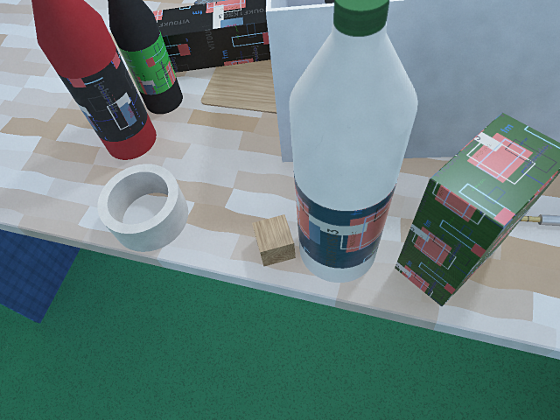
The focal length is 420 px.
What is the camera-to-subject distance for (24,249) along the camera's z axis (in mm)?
1247

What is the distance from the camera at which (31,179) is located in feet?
1.92

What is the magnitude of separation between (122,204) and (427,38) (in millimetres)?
397

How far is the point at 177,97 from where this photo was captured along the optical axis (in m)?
0.63

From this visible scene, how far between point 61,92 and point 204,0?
0.965 ft

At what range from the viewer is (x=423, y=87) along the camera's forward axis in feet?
1.48

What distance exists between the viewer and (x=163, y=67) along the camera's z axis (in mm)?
576

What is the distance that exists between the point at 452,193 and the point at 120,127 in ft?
1.35

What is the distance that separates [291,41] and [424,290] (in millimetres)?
289

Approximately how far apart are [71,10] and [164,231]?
0.834ft

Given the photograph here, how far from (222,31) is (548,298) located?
535 millimetres

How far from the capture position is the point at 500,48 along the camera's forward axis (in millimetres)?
411

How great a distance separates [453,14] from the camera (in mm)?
381

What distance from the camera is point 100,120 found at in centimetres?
52.2

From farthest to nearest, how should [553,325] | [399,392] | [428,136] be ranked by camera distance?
1. [399,392]
2. [428,136]
3. [553,325]

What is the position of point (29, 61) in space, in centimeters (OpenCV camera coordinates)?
(-45.5, -26.9, 73.2)

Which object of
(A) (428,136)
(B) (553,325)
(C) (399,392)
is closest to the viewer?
(B) (553,325)

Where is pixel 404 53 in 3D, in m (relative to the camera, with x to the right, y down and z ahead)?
(0.120, -0.151, 0.416)

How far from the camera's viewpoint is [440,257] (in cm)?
39.4

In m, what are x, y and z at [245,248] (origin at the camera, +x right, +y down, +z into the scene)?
(-0.042, 0.046, 0.505)

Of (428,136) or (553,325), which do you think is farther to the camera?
(428,136)
